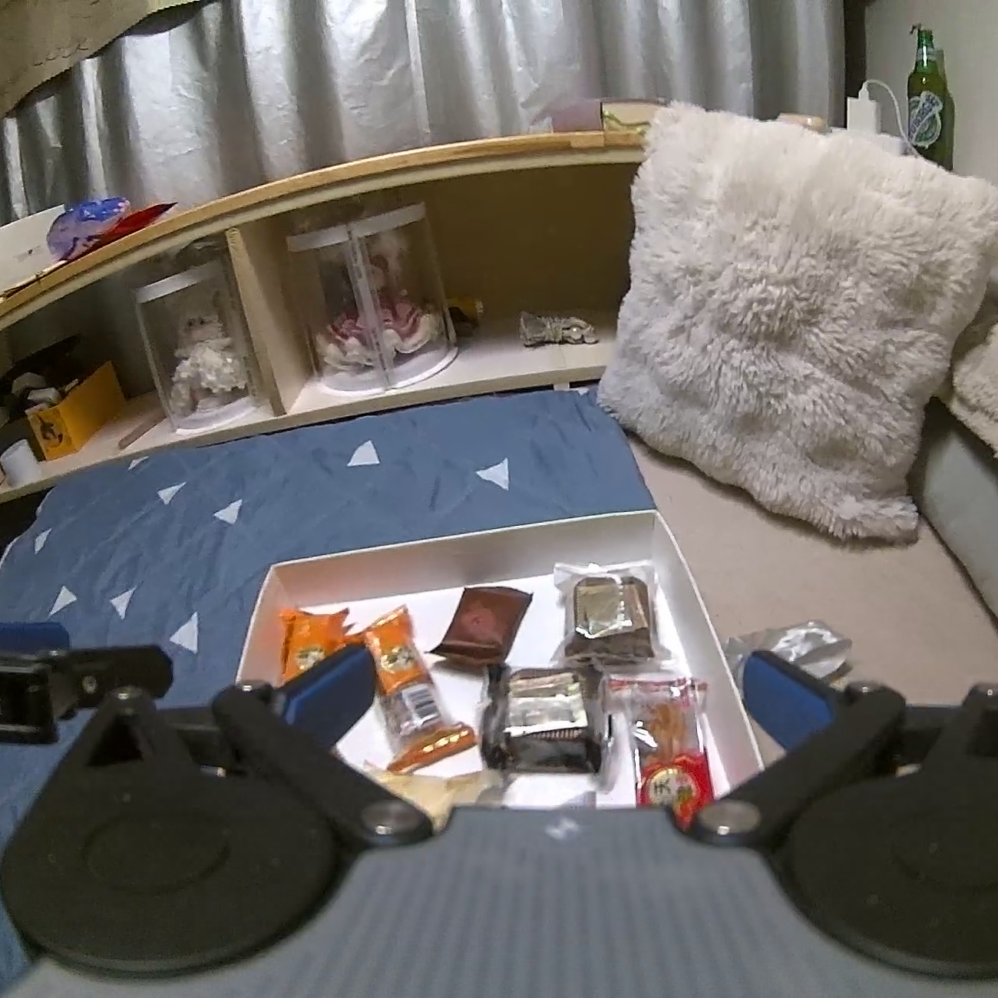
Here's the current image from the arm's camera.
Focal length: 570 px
> Is the brown packet seen at (486,622)'s width under 1 in? Yes or no?
no
> Figure out whether the red-labelled packet seen at (670,761) or the green bottle is nearer the camera.
the red-labelled packet
> What depth does the camera see the white shallow box at (inches)?
17.1 in
